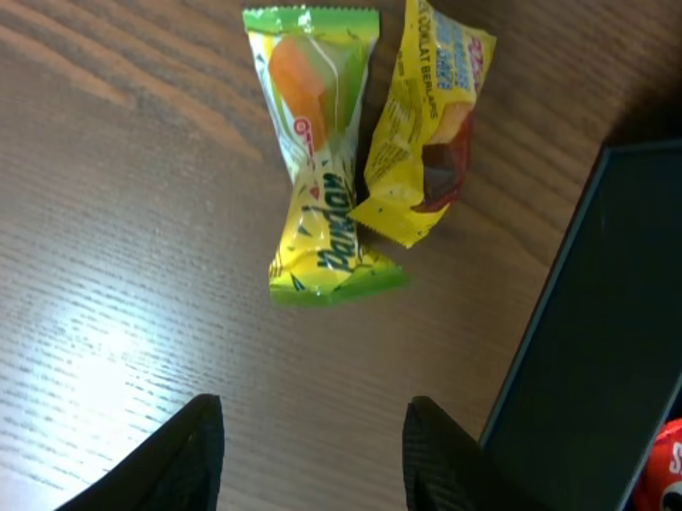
1. Where in the image can you see the green packet?
[318, 156]
2. Point [422, 473] closer than 3 cm to the lens?
no
3. What depth would a depth sensor at the camera report for the yellow packet at [428, 121]?
Roughly 18.9 cm from the viewpoint.
4. Compute the depth of the table at [23, 284] in camera coordinates.
Looks like 19.4 cm.
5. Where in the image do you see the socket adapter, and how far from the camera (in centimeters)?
I don't see a socket adapter.
